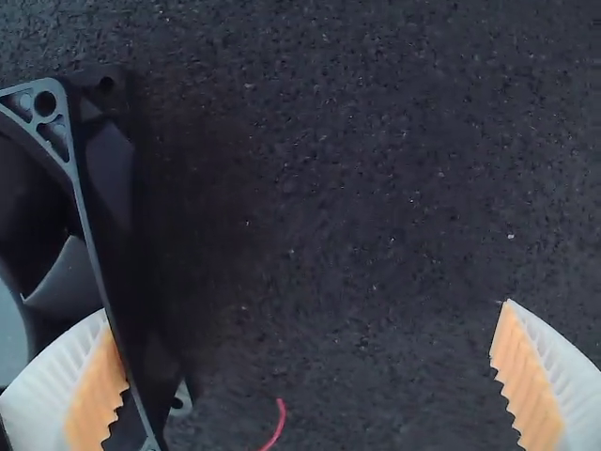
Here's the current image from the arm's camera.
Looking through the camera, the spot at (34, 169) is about 9 cm away.
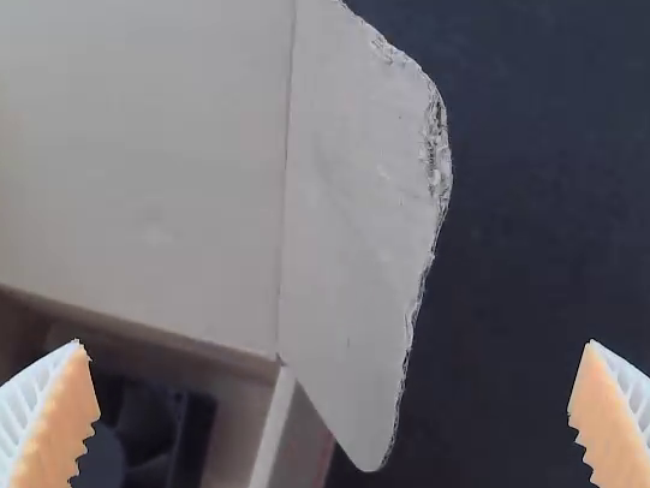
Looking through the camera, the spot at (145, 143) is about 20 cm away.
